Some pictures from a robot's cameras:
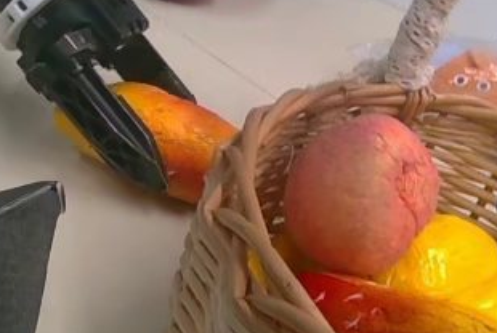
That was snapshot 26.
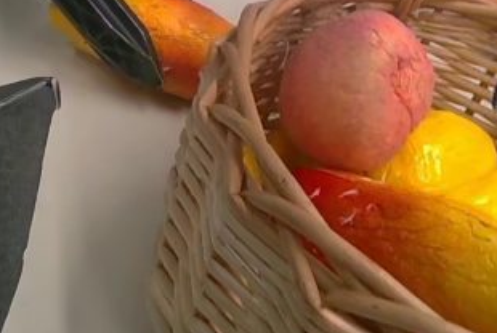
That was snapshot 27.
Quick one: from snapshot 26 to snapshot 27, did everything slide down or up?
up
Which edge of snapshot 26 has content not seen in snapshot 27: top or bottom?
top
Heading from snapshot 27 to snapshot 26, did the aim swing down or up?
up
